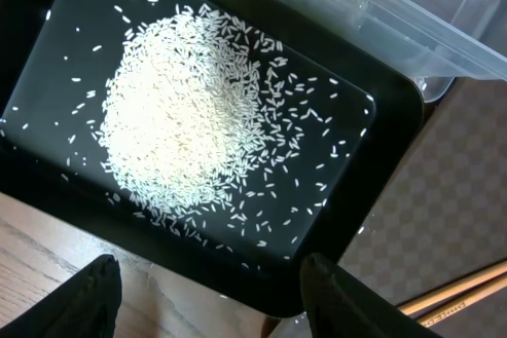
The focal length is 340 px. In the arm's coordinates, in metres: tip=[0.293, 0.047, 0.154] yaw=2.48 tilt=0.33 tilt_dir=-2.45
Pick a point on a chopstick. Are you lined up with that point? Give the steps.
Chopstick: at (499, 269)
Going straight down, the gripper lands at: (190, 170)
Offset right in the picture ≈ 0.268 m
Offset up in the picture ≈ -0.088 m
Picture right, in the arm's axes = (cos(yaw), sin(yaw)) = (cos(2.48), sin(2.48)) = (-0.789, 0.614)
Picture up, in the arm's axes = (-sin(yaw), cos(yaw)) = (-0.614, -0.789)
Move = offset right × picture right + offset up × picture up = 0.268 × (-0.789, 0.614) + (-0.088) × (-0.614, -0.789) = (-0.157, 0.234) m
New position = tip + move = (0.293, 0.047) + (-0.157, 0.234) = (0.136, 0.281) m
Distance to move = √((-0.157)² + 0.234²) = 0.282 m
Lined up (within 0.02 m)? 0.282 ≥ 0.02, so no
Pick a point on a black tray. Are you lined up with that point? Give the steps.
Black tray: at (14, 161)
Going straight down, the gripper lands at: (190, 170)
Offset right in the picture ≈ -0.130 m
Offset up in the picture ≈ 0.006 m
Picture right, in the arm's axes = (cos(yaw), sin(yaw)) = (cos(2.48), sin(2.48)) = (-0.789, 0.614)
Picture up, in the arm's axes = (-sin(yaw), cos(yaw)) = (-0.614, -0.789)
Move = offset right × picture right + offset up × picture up = -0.130 × (-0.789, 0.614) + 0.006 × (-0.614, -0.789) = (0.099, -0.085) m
New position = tip + move = (0.293, 0.047) + (0.099, -0.085) = (0.392, -0.038) m
Distance to move = √(0.099² + (-0.085)²) = 0.130 m
Lined up (within 0.02 m)? 0.130 ≥ 0.02, so no
